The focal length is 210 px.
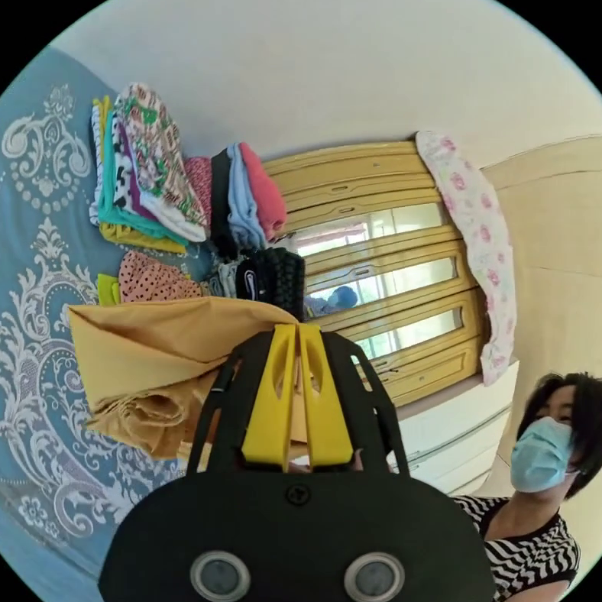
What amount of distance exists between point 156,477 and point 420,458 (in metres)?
2.30

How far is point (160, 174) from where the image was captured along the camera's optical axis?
0.943 ft

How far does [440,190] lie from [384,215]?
1.656ft

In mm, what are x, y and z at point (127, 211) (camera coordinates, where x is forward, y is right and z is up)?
(316, -325, 185)

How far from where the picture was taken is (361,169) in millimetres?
1275

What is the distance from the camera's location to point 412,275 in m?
1.43

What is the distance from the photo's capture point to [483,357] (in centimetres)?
143.8

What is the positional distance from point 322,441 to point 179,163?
2.470 feet

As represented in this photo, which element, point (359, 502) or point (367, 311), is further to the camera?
point (367, 311)

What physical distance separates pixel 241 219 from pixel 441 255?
140.5 centimetres

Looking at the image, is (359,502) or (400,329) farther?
(400,329)

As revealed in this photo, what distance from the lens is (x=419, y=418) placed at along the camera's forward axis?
1.47m

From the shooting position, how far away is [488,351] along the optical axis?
1401 mm

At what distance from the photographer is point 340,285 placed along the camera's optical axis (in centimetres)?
141.5

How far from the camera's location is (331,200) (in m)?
1.29

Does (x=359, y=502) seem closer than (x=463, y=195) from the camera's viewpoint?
Yes

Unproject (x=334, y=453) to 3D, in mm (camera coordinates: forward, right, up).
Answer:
(56, 11, -47)

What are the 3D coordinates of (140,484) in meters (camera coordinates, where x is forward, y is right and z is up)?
(0.207, -0.275, -0.296)

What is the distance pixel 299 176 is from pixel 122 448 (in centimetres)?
151.1

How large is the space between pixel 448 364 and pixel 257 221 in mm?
1793

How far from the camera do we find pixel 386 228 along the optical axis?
1356mm
